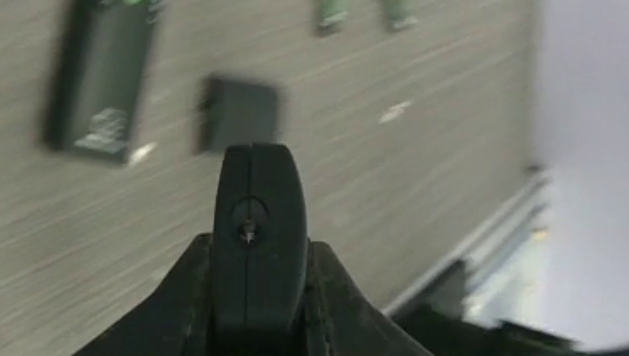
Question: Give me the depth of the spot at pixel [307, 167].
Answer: ~44.0 centimetres.

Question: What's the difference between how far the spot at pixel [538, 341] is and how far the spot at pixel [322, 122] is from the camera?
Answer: ~8.7 centimetres.

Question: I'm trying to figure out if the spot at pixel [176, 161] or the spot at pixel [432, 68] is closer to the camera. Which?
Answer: The spot at pixel [176, 161].

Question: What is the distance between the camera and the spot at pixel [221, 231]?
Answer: ~10.5 centimetres.

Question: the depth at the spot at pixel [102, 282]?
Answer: ~32.1 centimetres.

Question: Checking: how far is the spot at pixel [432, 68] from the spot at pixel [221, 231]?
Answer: ~47.0 centimetres.

